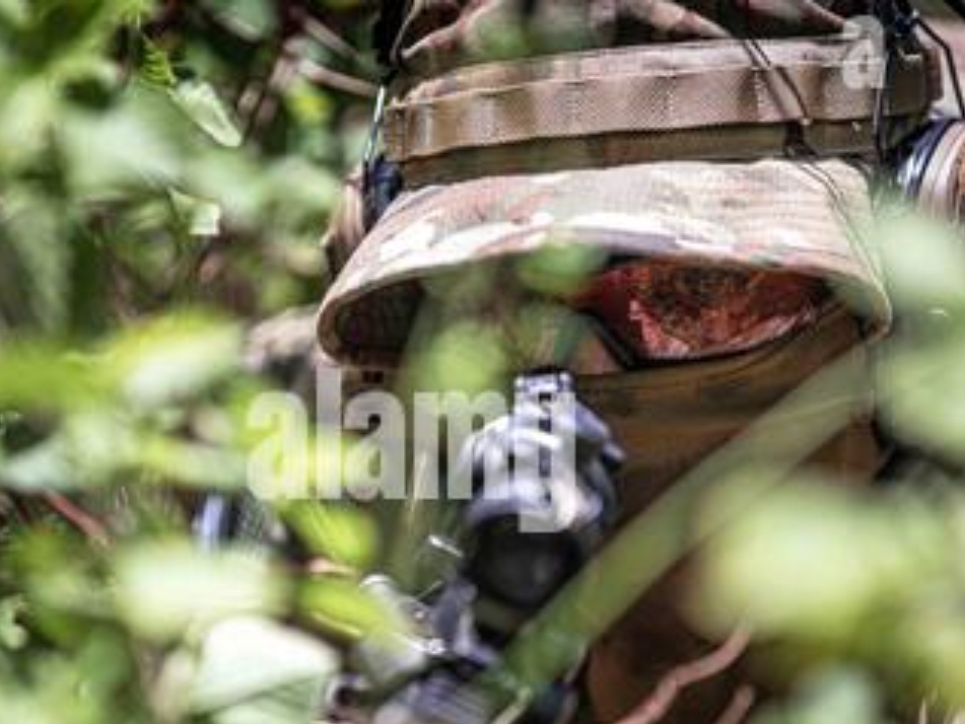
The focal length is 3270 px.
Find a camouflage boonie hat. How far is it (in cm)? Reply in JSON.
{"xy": [613, 226], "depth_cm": 109.4}
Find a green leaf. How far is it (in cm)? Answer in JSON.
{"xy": [193, 585], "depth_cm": 84.6}
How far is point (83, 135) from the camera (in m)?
0.962
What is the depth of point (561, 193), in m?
1.133
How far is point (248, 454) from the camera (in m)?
0.923
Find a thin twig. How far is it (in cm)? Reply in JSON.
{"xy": [640, 716], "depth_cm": 96.1}
